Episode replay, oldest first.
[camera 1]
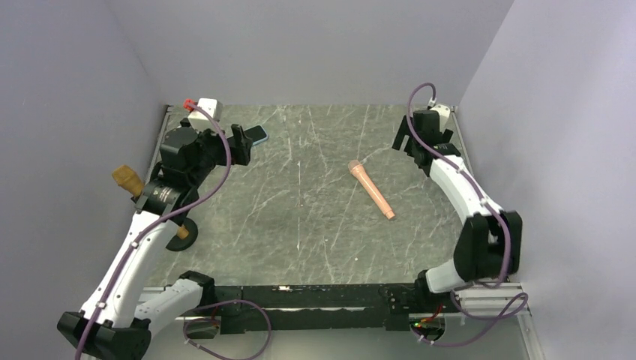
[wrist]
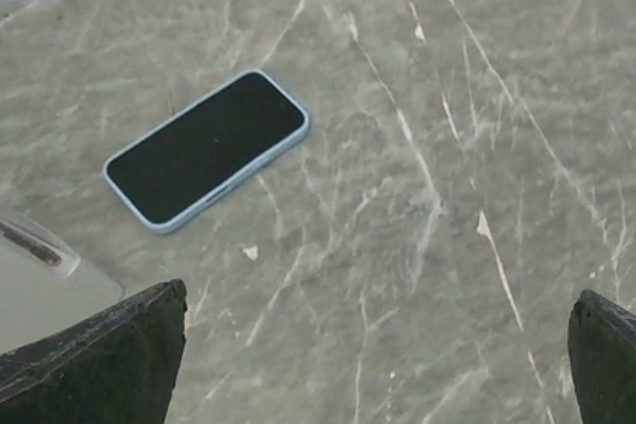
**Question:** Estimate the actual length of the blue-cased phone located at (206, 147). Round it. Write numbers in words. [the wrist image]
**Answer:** Fifteen centimetres.

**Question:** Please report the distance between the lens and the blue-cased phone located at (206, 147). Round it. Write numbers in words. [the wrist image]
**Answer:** Fifty-one centimetres.

